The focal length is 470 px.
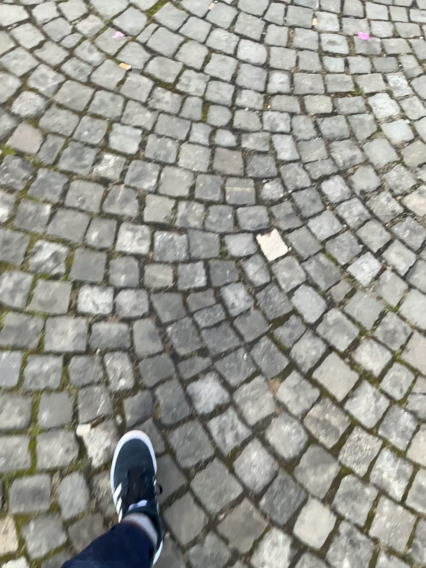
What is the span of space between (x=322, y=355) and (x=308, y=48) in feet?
3.50

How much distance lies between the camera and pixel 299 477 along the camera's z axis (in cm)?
118

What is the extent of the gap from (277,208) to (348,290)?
320mm

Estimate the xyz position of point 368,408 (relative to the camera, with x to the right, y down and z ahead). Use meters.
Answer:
(0.41, 0.34, 1.25)

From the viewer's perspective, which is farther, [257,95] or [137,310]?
[257,95]

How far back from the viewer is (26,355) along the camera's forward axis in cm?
116

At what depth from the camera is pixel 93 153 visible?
1384 millimetres

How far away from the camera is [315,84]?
5.24 feet

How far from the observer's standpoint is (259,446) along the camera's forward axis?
1.18 metres

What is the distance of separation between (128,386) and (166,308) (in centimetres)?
22

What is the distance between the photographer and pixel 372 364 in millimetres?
1293

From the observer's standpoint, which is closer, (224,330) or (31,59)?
(224,330)

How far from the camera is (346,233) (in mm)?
1426

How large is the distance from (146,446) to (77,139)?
2.91 feet

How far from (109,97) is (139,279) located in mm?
605

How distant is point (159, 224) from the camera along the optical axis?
52.7 inches

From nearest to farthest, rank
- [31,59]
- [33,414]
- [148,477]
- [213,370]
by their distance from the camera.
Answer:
[148,477] < [33,414] < [213,370] < [31,59]

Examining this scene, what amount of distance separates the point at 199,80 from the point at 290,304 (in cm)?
79

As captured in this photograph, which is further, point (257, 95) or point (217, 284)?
point (257, 95)

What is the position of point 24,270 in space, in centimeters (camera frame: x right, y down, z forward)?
(-49, -2, 123)

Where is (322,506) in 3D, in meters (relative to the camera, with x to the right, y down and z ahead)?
(0.27, 0.56, 1.16)

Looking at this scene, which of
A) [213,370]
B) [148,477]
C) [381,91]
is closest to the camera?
[148,477]

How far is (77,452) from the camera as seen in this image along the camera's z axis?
44.1 inches
